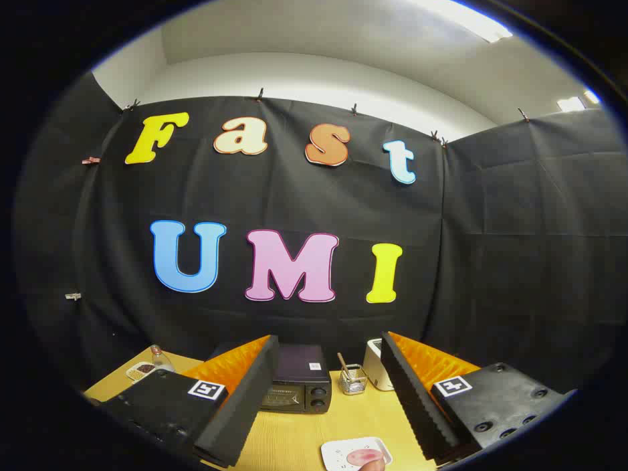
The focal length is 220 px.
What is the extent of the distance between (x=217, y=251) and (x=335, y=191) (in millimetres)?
561

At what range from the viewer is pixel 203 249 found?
76.9 cm

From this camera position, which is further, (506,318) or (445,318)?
(445,318)

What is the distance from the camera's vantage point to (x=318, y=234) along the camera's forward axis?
0.873 m

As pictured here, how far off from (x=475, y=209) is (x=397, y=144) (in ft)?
1.907

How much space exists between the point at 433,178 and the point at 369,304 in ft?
2.789

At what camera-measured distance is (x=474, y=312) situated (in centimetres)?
78.9

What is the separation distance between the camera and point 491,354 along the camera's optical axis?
59.8cm

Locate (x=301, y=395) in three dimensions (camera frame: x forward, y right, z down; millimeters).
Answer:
(377, -41, 423)

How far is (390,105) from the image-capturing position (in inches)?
46.14

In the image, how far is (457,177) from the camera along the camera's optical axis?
1.032 metres

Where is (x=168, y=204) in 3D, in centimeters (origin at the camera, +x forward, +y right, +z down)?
(75.9, -60.9, -15.3)

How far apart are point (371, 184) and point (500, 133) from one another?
33.74 inches

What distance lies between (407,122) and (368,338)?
1.461 m

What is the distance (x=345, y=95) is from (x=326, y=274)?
4.085 feet

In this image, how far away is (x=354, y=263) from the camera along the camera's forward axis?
2.924 feet

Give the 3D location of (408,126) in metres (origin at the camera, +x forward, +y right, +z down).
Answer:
(1.145, 0.580, -0.807)

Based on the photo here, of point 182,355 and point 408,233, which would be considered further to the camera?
point 408,233

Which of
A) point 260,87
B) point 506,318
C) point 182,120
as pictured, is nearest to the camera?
point 506,318

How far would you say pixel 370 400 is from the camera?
1.606 ft

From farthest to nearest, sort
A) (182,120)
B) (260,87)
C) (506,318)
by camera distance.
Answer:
(260,87), (182,120), (506,318)

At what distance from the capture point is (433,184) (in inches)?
41.69
